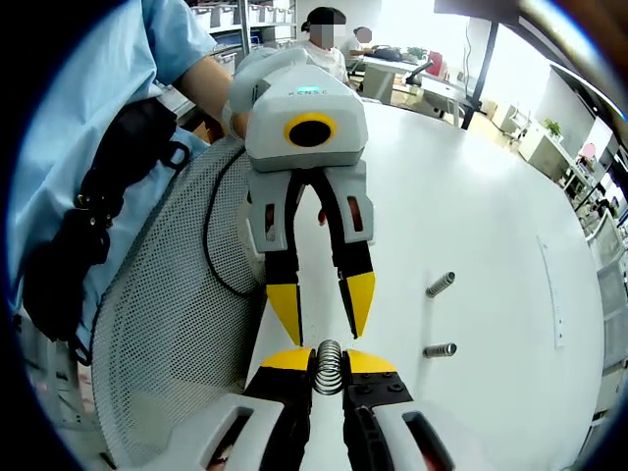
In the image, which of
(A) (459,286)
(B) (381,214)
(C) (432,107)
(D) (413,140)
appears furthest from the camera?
(C) (432,107)

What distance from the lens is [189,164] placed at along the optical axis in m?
0.184

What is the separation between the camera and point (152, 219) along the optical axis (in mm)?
157

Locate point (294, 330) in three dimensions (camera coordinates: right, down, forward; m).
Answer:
(-0.020, 0.054, 0.135)

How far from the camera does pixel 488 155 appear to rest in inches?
18.31

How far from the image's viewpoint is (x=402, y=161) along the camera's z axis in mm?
397

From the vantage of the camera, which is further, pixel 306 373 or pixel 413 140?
pixel 413 140

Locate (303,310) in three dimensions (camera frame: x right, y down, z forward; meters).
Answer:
(-0.025, 0.072, 0.247)

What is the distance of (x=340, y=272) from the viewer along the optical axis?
0.141 metres

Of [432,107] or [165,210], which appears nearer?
[165,210]

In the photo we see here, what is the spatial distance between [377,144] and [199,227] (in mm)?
408

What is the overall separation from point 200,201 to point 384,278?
0.816ft

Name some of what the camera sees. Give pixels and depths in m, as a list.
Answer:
- tabletop [471, 177]: 0.391 m
- spring [329, 371]: 0.090 m

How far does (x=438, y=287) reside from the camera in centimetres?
23.0

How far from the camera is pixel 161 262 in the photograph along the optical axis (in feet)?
0.553

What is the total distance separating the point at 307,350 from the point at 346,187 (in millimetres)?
108

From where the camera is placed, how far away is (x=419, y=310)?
246 millimetres

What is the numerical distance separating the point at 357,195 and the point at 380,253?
161 millimetres
